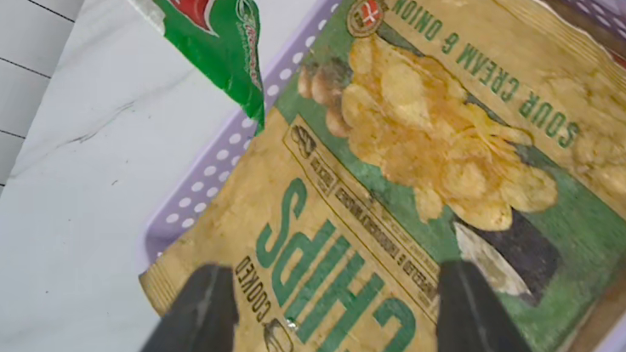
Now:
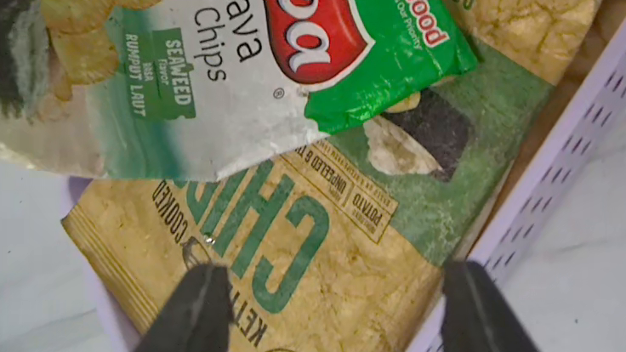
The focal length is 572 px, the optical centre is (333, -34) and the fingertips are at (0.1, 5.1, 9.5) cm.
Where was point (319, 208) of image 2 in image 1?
[406, 311]
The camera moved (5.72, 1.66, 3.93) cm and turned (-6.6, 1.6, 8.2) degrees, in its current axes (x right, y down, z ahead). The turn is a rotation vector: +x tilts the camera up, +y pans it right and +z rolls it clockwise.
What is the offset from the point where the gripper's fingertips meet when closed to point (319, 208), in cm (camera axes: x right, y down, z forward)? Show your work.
Same point in image 1: (406, 311)
Lens distortion: small
Corrected for the turn = (406, 311) rotated by (6.6, -1.6, -8.2) degrees = (427, 214)
Disparity in x = 427 - 319 = 108 px
Pixels from centre = 427 - 333 = 94 px
Depth = (focal length × move right - pixels from centre × move ahead) / disparity = (572 × 5.72 - 94 × 3.93) / 108 = (3271.84 - 369.42) / 108 = 2902.42 / 108 = 26.9 cm
Right of the camera ≈ -0.7 cm
Down from the camera ≈ 10.6 cm
From the fingertips = (right, down, depth) - fingertips = (-0.7, 10.6, 26.9) - (0.1, 5.1, 9.5) = (-0.8, 5.5, 17.4) cm
Between the fingers? no
